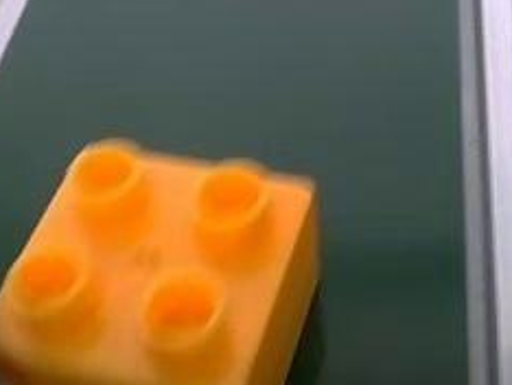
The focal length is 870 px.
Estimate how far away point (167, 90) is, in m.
0.140
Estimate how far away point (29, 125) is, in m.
0.139
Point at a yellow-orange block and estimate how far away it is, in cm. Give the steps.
Location: (136, 335)
Endpoints: (21, 258), (297, 342)
Size in pixels = √((297 - 21)² + (342 - 258)²) = 288 px
Physical size ≈ 3.3 cm
Distance from the camera = focal length · physical size / size in pixels = 870 · 3.3 / 288 = 10.0 cm
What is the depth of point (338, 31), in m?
0.143
